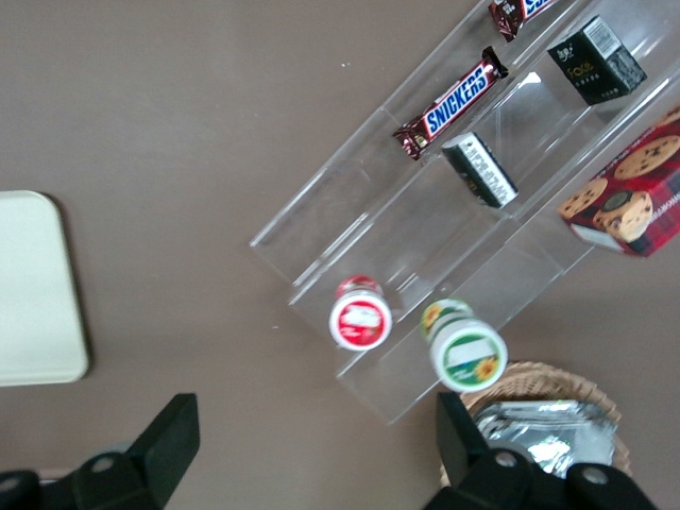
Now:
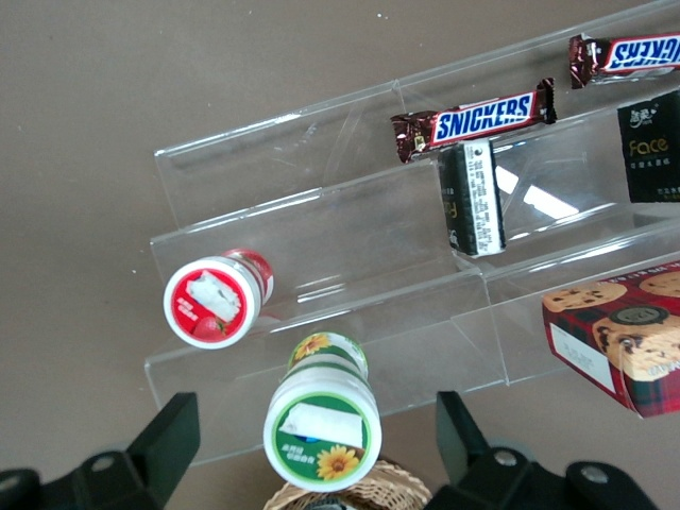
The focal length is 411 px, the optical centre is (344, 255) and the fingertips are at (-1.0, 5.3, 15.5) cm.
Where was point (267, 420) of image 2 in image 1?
[437, 366]
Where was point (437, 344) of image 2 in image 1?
[506, 272]
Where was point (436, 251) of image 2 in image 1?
[473, 208]
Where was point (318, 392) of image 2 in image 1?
[456, 338]
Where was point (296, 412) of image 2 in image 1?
[452, 353]
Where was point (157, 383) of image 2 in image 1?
[351, 383]
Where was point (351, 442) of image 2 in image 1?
[488, 354]
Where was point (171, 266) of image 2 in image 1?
[311, 311]
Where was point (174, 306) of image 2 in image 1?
[342, 334]
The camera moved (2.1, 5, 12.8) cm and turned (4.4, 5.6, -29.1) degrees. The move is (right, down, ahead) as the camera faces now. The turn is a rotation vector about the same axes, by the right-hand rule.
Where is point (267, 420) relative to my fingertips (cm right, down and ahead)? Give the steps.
Same point in image 1: (437, 366)
Lens distortion: small
Corrected for the turn = (437, 366) rotated by (-4.4, -5.6, 29.1) degrees = (325, 420)
Shift in x = 325 - 267 = 58 px
Pixels from centre = 325 - 344 = -19 px
Depth = (focal length * move right - pixels from centre * move ahead) / shift = (411 * 2.1 - (-19) * 12.8) / 58 = (863.1 - (-243.2)) / 58 = 1106.3 / 58 = 19.1 cm
Right of the camera = (x - centre x) * depth / focal length = (267 - 344) * 19.1 / 411 = -3.6 cm
Down from the camera = (y - centre y) * depth / focal length = (420 - 255) * 19.1 / 411 = 7.7 cm
From the fingertips = (right, down, depth) - fingertips = (-3.6, 7.7, 19.1) - (-1.0, 5.3, 15.5) = (-2.6, 2.4, 3.6) cm
Between the fingers? no
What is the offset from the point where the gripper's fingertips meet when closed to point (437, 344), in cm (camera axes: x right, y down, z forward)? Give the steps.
Same point in image 1: (506, 272)
Lens distortion: small
Corrected for the turn = (506, 272) rotated by (-4.4, -5.6, 29.1) degrees = (429, 367)
Shift in y = 367 - 344 = 23 px
Pixels from centre = 367 - 255 = 112 px
Depth = (focal length * move down - pixels from centre * move ahead) / shift = (411 * 5 - 112 * 12.8) / 23 = (2055 - 1433.6) / 23 = 621.4 / 23 = 27.0 cm
Right of the camera = (x - centre x) * depth / focal length = (437 - 344) * 27.0 / 411 = 6.1 cm
Down from the camera = (y - centre y) * depth / focal length = (344 - 255) * 27.0 / 411 = 5.8 cm
From the fingertips = (right, down, depth) - fingertips = (6.1, 5.8, 27.0) - (-1.0, 5.3, 15.5) = (7.1, 0.5, 11.5) cm
Between the fingers? no
